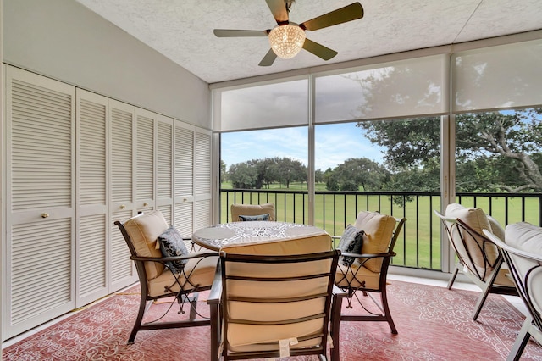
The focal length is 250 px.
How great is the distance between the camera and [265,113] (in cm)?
370

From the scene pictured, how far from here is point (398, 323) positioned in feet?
6.76

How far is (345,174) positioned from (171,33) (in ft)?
8.88

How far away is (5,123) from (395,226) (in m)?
3.06

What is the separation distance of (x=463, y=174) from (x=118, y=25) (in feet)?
13.6

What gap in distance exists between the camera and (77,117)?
2.22 metres

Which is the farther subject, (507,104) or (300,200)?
(300,200)

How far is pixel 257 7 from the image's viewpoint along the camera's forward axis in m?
2.27

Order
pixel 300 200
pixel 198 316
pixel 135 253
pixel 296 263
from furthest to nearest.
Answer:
pixel 300 200
pixel 198 316
pixel 135 253
pixel 296 263

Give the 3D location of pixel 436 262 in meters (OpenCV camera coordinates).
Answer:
(2.15, 1.06, 3.23)

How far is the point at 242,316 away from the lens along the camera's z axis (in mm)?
1187

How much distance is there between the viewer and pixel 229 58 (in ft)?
10.5

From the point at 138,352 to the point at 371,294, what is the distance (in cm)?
207

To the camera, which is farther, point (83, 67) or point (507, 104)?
point (507, 104)

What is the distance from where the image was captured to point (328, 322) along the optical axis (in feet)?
4.10

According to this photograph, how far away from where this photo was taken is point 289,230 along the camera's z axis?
228 centimetres

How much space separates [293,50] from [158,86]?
193 centimetres

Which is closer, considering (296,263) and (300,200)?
(296,263)

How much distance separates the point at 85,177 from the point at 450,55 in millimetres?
4097

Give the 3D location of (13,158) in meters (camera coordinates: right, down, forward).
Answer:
(-1.90, -0.17, 1.83)

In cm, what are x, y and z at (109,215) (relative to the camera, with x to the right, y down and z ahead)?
(-162, 35, 250)

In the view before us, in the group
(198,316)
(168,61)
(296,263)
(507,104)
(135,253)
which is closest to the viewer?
(296,263)

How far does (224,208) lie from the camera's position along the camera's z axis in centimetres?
414
